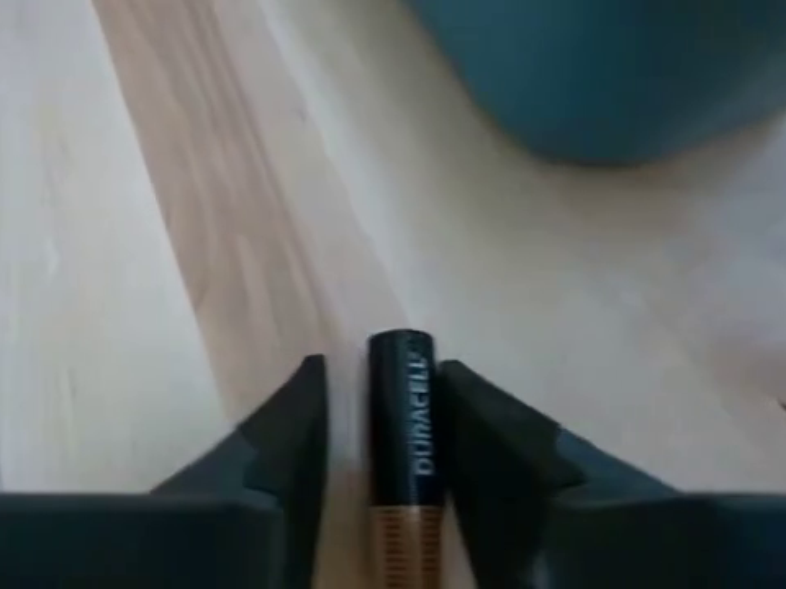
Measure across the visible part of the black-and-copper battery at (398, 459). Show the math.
Actual size ≈ 1.0 cm
Edge pixels: (371, 461), (437, 458)
Size in pixels = √((437 − 371)² + (461 − 458)²) = 66 px
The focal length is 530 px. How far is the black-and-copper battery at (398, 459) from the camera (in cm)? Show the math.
Depth = focal length × actual size / size in pixels = 530 × 1.0 / 66 = 8.0 cm
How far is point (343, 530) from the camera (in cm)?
8.4
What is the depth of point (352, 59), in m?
0.116
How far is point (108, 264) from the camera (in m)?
0.098
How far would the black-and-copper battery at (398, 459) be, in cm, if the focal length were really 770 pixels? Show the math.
Depth = focal length × actual size / size in pixels = 770 × 1.0 / 66 = 11.7 cm
